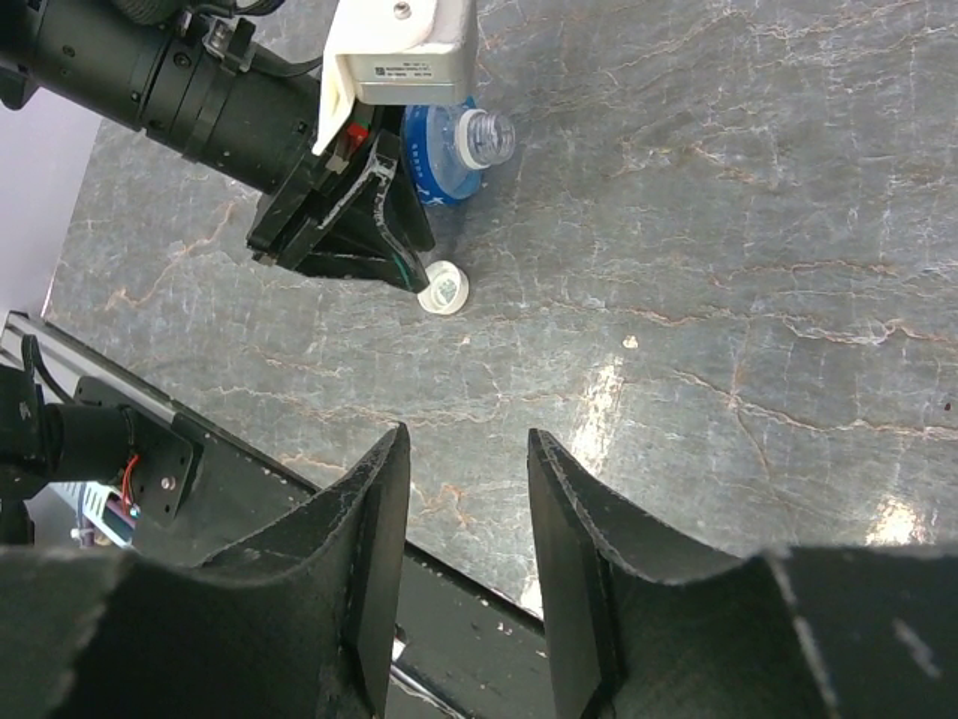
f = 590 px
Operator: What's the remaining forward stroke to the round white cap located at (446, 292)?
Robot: 18 centimeters.
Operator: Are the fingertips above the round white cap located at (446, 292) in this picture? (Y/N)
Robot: N.
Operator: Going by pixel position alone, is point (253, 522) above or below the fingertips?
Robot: Below.
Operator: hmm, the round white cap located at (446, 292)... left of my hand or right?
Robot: Left.
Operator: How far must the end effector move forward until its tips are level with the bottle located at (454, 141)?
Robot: 22 centimeters.
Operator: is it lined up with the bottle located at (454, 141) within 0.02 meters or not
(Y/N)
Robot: N.
